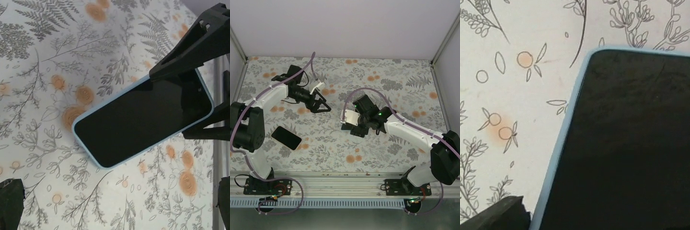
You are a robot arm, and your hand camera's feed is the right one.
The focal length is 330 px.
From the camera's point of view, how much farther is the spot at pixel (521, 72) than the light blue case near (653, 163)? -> 67 mm
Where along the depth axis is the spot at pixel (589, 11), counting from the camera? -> 182 mm
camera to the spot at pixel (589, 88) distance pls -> 151 mm
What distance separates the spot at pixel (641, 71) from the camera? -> 164 mm
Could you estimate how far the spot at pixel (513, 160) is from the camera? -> 186 mm
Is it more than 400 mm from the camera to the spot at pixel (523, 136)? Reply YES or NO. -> NO
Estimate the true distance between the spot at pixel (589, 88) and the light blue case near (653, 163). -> 51 mm
